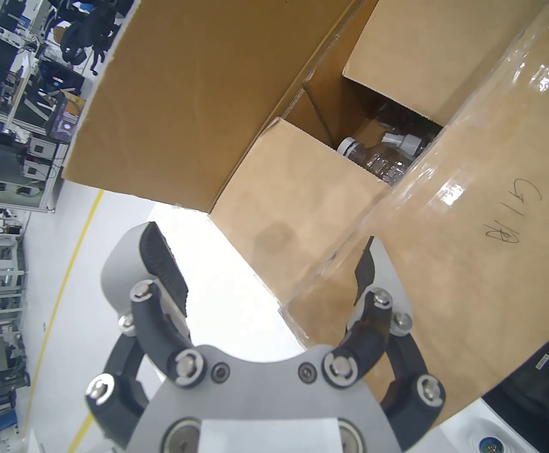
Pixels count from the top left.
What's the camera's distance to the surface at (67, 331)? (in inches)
83.7 in
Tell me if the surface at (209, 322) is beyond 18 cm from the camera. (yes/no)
Yes
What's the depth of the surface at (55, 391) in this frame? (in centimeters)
221.1 cm
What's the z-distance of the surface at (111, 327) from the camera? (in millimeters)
1676 mm
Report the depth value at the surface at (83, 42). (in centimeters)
188.2 cm
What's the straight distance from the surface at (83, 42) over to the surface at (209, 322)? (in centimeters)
315.2 cm
